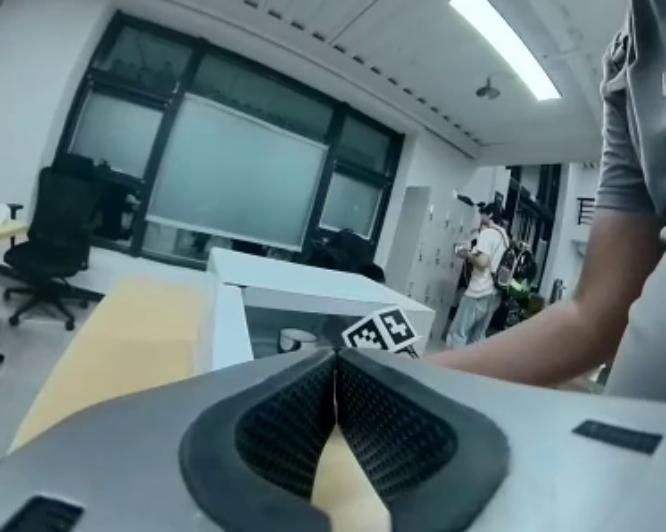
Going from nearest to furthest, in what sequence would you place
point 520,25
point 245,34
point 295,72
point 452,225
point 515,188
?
point 520,25
point 245,34
point 295,72
point 452,225
point 515,188

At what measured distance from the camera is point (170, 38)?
1.945 meters

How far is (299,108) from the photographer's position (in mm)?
2861

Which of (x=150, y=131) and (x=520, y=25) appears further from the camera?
(x=150, y=131)

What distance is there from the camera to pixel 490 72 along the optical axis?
1.977 m

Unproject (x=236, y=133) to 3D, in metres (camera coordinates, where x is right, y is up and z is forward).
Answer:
(-1.048, 1.400, 2.575)

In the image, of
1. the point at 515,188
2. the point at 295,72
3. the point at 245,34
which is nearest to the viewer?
the point at 245,34

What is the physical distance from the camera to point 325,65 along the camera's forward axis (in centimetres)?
234.8

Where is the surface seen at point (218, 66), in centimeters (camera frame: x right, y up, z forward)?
(-127.1, 212.2, 231.7)

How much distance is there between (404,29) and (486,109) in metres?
1.557

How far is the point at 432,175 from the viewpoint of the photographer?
346.8 cm

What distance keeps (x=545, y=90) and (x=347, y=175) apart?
2.334m

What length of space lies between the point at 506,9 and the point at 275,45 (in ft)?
6.932

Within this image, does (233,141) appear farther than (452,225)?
No

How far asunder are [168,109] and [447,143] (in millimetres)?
3568

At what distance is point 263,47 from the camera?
6.851 feet

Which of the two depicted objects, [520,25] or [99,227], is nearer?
[520,25]

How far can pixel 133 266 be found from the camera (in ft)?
7.598

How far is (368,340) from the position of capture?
406mm

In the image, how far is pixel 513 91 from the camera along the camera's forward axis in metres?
2.139

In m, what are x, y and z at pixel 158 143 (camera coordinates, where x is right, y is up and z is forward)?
(-1.722, 1.134, 2.188)

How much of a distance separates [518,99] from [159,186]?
12.804 ft

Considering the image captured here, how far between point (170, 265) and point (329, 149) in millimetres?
2265
